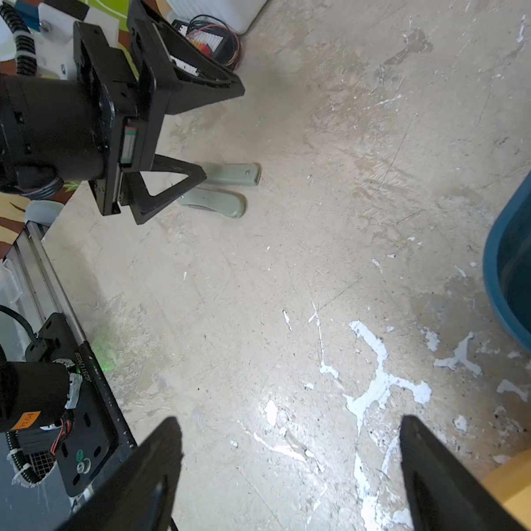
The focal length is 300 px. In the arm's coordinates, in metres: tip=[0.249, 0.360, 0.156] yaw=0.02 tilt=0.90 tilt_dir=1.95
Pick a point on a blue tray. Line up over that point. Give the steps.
Blue tray: pixel (529, 286)
Going straight down, the gripper lands at: (368, 407)
Offset right in the picture ≈ 0.111 m
Offset up in the picture ≈ 0.071 m
Picture right, in the arm's axes = (cos(yaw), sin(yaw)) = (cos(0.02), sin(0.02)) = (1.000, 0.020)
Picture up, in the arm's axes = (-sin(yaw), cos(yaw)) = (-0.020, 1.000)
Move = offset right × picture right + offset up × picture up = 0.111 × (1.000, 0.020) + 0.071 × (-0.020, 1.000) = (0.110, 0.073) m
Goal = tip + move = (0.249, 0.360) + (0.110, 0.073) = (0.359, 0.433) m
Length of the move = √(0.110² + 0.073²) = 0.132 m
Lined up before the move (within 0.02 m)? 0.132 ≥ 0.02, so no
